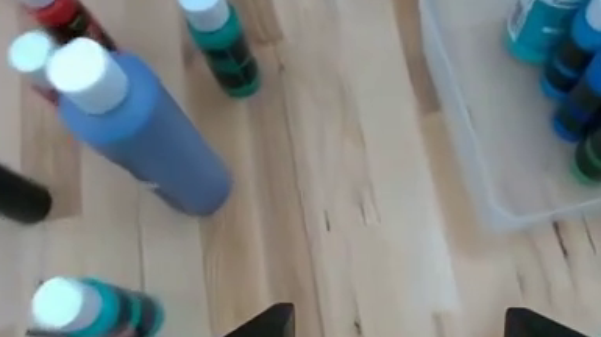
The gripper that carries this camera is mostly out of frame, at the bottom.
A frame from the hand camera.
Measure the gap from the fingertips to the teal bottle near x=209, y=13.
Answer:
~27.0 cm
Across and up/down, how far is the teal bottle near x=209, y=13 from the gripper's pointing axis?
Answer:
10.0 cm left, then 7.7 cm up
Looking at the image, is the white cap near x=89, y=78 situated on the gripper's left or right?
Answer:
left
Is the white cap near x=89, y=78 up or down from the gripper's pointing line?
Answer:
up
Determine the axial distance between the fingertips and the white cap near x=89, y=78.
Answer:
~13.6 cm
